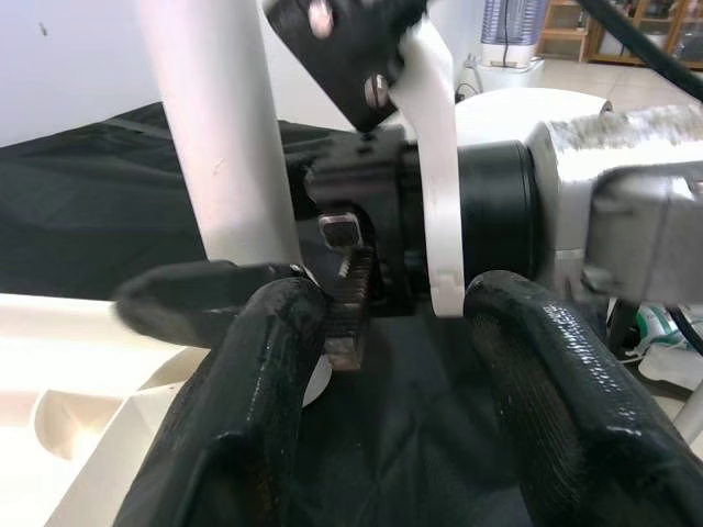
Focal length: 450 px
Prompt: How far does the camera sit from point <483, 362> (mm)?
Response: 94 millimeters

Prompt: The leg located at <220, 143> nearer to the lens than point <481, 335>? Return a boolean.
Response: false

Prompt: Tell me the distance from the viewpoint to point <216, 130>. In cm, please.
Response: 13.6 centimeters

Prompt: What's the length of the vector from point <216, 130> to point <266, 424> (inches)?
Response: 4.0 inches

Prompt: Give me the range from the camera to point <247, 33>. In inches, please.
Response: 5.2 inches

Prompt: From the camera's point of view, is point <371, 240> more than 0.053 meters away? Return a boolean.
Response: true

